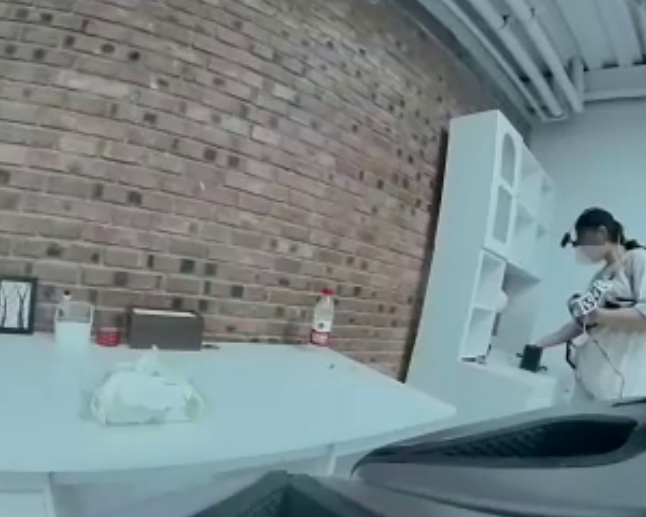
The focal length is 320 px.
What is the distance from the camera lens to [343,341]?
130.7 cm

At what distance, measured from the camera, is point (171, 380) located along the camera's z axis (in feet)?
1.464

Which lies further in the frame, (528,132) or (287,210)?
(528,132)

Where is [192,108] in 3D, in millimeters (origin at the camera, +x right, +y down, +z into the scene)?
(-378, -462, 910)

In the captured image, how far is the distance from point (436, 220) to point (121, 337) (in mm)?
1469

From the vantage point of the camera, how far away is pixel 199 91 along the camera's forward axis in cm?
91.8

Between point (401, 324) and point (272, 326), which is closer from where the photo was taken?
point (272, 326)

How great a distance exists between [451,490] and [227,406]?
1.827ft

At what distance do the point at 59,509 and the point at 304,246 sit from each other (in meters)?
1.013

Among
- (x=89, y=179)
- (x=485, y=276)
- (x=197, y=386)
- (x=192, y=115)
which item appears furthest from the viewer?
(x=485, y=276)

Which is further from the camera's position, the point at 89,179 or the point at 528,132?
the point at 528,132

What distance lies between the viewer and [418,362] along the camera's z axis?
4.711 ft

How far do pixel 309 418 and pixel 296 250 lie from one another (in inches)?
26.68

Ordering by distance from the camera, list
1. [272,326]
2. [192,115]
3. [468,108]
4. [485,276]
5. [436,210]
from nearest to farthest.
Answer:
[192,115] < [272,326] < [485,276] < [436,210] < [468,108]

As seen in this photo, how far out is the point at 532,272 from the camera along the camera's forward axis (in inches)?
69.49

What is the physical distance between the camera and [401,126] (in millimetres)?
1452

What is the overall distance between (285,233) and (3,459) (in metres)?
0.977

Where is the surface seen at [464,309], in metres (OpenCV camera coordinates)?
(0.606, 0.203, 1.341)

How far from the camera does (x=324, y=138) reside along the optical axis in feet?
3.940

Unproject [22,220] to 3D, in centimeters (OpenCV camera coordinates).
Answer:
(-76.1, -12.9, 64.2)

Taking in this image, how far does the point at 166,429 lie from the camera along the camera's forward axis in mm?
408

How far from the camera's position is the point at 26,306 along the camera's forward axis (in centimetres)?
62.9

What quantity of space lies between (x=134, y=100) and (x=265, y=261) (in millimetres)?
637
